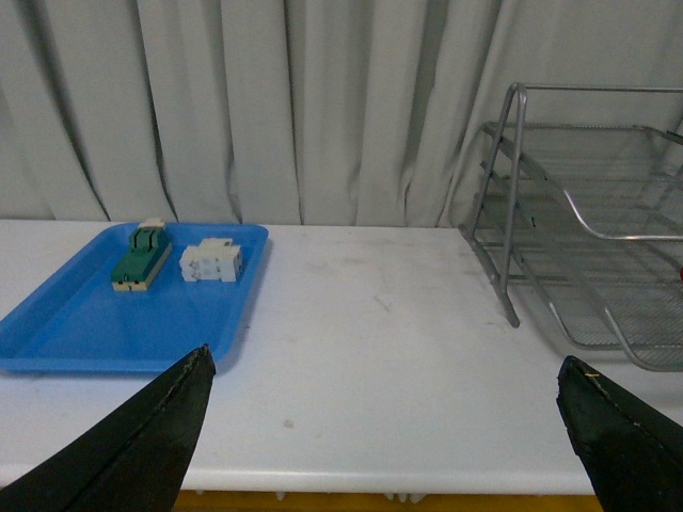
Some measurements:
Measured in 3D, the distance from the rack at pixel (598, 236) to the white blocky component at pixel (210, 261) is 46 cm.
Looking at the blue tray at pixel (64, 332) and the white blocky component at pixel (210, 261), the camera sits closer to the blue tray.
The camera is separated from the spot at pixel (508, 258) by 55 cm.
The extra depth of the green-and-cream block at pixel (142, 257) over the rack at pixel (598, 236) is 19 cm.
